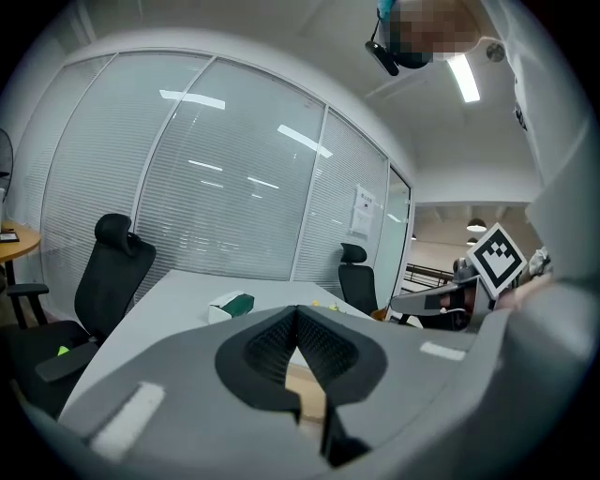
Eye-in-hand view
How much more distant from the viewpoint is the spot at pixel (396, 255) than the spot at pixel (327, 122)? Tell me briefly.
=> It's 93 centimetres farther away.
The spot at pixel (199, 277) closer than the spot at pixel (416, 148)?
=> yes
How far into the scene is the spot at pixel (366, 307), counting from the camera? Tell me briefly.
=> About 104 centimetres.
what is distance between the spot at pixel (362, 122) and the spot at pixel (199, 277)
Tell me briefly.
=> ~221 centimetres
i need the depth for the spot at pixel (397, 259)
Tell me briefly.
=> 209 centimetres.
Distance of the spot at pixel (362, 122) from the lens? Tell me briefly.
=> Close to 134 centimetres.
